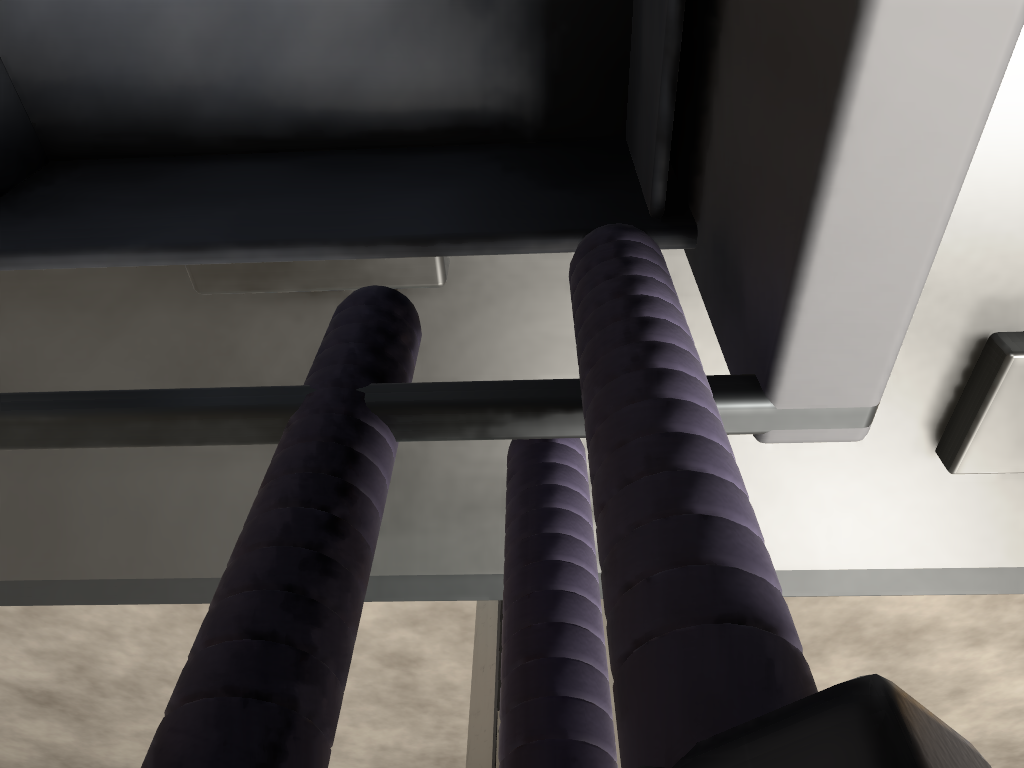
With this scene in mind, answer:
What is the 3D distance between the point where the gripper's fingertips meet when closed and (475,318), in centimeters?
8.8

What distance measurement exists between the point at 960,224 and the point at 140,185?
22.5cm

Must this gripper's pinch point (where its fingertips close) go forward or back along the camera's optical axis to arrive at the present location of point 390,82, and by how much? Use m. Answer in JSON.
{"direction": "forward", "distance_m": 0.026}

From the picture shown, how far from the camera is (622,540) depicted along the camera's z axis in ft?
0.22

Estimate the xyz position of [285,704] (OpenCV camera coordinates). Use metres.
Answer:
(-0.022, 0.031, 0.066)

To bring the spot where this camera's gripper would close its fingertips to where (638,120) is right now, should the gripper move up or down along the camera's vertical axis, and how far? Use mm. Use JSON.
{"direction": "up", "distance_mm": 48}

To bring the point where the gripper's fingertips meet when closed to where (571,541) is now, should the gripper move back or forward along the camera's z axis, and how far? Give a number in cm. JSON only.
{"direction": "back", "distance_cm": 2.0}

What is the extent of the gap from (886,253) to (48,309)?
0.806ft

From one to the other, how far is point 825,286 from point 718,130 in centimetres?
4.6

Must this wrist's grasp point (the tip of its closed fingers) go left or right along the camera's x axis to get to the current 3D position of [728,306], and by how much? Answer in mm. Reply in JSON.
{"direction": "right", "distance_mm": 36}

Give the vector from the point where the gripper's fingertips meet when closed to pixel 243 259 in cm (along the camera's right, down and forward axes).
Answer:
(-5.5, -1.6, 0.1)

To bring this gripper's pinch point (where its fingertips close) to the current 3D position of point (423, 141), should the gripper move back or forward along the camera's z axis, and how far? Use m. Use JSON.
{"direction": "forward", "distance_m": 0.035}

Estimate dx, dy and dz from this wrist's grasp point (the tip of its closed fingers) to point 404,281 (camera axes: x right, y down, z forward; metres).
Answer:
(-0.025, -0.014, 0.019)

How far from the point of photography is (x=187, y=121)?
6.84 inches

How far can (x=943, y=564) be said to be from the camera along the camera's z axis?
0.30 meters

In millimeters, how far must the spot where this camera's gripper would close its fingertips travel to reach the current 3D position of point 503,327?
89

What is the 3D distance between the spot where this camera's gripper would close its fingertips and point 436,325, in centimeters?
9.3

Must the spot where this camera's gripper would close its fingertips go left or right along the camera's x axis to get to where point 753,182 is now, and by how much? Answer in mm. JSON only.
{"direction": "right", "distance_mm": 35}

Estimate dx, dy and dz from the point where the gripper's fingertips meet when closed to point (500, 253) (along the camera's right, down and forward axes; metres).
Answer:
(-0.003, -0.017, 0.000)

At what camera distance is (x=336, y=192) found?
0.16 meters
